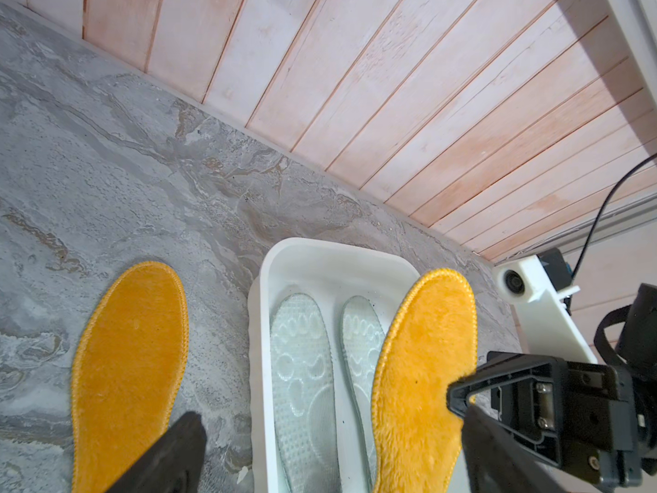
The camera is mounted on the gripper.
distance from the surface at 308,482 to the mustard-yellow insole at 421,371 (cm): 17
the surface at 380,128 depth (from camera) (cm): 47
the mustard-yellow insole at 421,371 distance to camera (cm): 21
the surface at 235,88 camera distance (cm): 41
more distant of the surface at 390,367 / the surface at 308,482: surface at 308,482
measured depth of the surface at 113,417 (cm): 23
